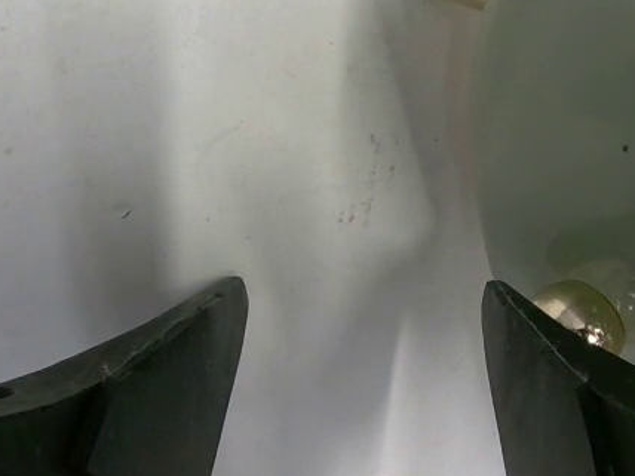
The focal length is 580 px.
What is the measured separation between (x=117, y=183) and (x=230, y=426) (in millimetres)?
76

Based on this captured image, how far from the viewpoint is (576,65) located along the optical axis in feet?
0.32

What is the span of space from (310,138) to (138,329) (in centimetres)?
6.3

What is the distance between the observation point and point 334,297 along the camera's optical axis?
16.7 cm

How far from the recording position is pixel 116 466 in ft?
0.28

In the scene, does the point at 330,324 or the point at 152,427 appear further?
the point at 330,324

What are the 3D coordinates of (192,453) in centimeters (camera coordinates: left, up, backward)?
(2.4, -4.1, -11.6)

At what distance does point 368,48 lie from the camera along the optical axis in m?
0.15

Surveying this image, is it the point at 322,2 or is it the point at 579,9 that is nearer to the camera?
the point at 579,9

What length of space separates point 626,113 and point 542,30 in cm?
2.2

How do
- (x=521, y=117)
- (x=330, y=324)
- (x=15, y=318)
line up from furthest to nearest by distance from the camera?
(x=330, y=324) → (x=15, y=318) → (x=521, y=117)

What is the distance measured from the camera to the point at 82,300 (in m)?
0.14

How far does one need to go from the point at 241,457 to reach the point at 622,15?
5.84 inches

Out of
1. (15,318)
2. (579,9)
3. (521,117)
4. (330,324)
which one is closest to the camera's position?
(579,9)

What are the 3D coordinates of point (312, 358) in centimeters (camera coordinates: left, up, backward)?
(0.1, -3.5, -17.2)

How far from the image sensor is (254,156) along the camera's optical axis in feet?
0.47

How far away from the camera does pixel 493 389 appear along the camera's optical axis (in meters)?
0.13

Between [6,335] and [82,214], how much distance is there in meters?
0.03

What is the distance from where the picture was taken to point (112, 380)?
0.09 meters

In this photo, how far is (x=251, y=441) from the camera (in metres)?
0.17

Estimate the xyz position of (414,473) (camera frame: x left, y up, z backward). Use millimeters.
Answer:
(-35, -85, -209)

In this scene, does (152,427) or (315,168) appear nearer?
(152,427)

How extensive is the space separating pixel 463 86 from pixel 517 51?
0.182 feet
